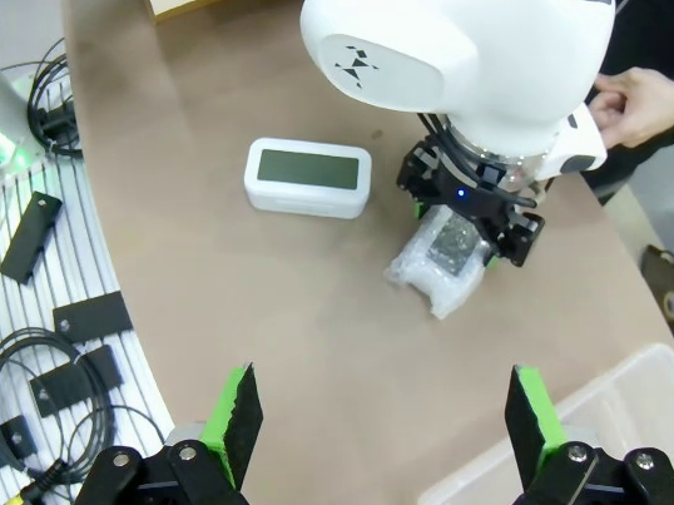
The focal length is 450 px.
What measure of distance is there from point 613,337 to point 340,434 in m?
0.36

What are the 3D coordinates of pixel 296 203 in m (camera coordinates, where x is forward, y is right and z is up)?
(0.491, -0.044, 0.053)

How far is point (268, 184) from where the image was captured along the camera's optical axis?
18.71 inches

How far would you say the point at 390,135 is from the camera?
56.1cm

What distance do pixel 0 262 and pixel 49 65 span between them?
37.3 centimetres

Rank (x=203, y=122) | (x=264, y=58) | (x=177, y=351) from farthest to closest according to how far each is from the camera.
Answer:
1. (x=264, y=58)
2. (x=203, y=122)
3. (x=177, y=351)

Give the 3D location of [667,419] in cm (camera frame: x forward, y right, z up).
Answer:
(40.6, 38.3, -19.7)

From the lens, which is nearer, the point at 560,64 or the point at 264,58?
the point at 560,64

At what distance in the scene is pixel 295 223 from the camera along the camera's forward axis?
1.684 ft

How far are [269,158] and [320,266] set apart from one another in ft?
0.43

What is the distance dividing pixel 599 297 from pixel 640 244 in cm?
129.9

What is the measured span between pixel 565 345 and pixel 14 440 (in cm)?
76.9

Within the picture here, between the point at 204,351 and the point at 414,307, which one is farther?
the point at 414,307

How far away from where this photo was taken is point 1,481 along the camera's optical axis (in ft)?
1.61

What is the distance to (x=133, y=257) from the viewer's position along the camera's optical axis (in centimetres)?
48.7

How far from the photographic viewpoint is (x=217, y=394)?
1.460 ft

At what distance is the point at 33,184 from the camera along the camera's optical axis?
66.1 cm

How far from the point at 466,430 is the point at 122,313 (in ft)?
1.56

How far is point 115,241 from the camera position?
49.1cm

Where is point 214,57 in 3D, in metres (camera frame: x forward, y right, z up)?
(0.588, -0.175, 0.275)

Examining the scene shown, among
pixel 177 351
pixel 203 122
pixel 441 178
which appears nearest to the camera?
pixel 441 178

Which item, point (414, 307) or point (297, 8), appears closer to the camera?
point (414, 307)

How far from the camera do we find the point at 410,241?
1.554ft
